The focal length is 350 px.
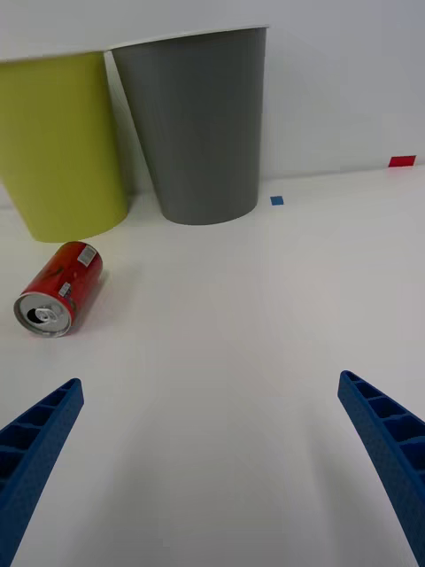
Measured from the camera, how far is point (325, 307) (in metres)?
0.32

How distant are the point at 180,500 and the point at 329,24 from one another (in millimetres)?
628

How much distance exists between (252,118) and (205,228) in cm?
15.7

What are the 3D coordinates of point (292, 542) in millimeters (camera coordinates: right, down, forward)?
(41, 131, 175)

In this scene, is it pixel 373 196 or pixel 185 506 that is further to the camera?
pixel 373 196

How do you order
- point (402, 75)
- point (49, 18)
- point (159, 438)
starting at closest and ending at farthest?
point (159, 438) → point (49, 18) → point (402, 75)

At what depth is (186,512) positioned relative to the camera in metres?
0.19

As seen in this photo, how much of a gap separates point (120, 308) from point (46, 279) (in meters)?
0.08

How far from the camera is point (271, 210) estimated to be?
20.73 inches

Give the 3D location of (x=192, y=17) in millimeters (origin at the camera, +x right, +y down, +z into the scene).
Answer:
(-27, -391, 503)

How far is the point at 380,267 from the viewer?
36.9 cm

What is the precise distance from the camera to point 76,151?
1.479 feet

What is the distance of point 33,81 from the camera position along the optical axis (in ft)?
1.27

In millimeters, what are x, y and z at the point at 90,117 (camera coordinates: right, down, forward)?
(-156, -216, 446)

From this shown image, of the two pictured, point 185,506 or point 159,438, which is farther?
point 159,438

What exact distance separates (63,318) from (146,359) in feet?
0.30

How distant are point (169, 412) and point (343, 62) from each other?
0.58 m

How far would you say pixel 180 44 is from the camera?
0.36m

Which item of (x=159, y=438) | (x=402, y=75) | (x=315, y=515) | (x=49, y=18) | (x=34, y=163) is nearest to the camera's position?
(x=315, y=515)

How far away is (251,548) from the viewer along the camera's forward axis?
0.571 feet

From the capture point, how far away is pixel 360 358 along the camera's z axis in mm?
269

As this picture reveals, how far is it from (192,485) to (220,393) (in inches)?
2.65

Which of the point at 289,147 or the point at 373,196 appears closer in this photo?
the point at 373,196
